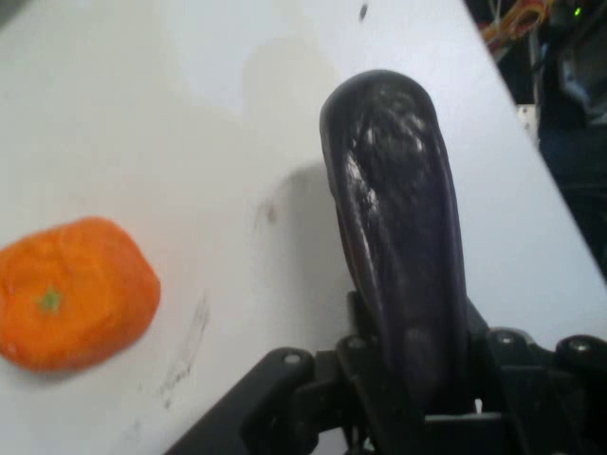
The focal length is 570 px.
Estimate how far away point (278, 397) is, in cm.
12.3
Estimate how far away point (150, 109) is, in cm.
25.5
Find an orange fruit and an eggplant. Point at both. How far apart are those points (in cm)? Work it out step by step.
Orange fruit: pixel (74, 293), depth ≈ 20.4 cm
Eggplant: pixel (398, 237), depth ≈ 15.5 cm
Gap in the image plane ≈ 10.8 cm
Depth gap = 20.4 - 15.5 = 4.9 cm
Total distance = √(gap in the image plane² + depth gap²) = √(10.8² + 4.9²) = 11.9 cm
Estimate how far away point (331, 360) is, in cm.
14.4
